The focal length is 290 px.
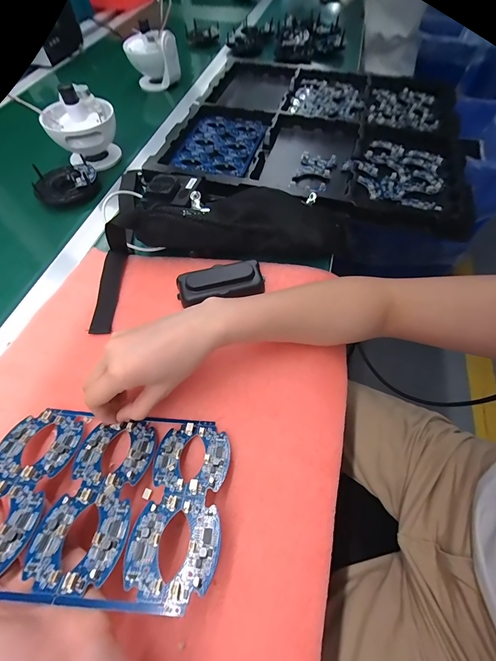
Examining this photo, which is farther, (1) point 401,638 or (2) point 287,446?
(1) point 401,638

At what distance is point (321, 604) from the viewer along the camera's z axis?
8.89 inches

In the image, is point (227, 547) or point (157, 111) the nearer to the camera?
point (227, 547)

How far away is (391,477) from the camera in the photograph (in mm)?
454

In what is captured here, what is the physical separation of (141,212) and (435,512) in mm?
553

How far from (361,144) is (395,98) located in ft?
0.865

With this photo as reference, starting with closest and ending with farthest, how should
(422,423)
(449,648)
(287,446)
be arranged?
(287,446) < (449,648) < (422,423)

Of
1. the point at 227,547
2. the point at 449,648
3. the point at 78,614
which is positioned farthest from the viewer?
the point at 449,648

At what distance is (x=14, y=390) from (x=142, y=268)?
0.203 metres

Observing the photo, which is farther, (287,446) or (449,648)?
(449,648)

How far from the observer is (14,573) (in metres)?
0.210

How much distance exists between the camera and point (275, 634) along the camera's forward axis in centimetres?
21.4

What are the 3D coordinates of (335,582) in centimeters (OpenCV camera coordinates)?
(13.5, 39.1, 44.8)

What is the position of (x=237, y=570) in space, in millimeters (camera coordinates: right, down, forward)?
(-9, 194, 234)

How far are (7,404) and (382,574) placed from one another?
0.541 metres

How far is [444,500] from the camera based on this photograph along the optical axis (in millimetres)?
397

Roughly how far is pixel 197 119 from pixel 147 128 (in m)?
0.280

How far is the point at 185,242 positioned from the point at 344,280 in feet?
0.689

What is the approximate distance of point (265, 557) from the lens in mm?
239

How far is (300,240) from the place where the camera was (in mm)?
404

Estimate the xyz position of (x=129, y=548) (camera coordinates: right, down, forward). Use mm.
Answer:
(-86, 160, 211)

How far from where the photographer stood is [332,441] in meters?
0.283

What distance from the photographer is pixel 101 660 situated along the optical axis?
170mm
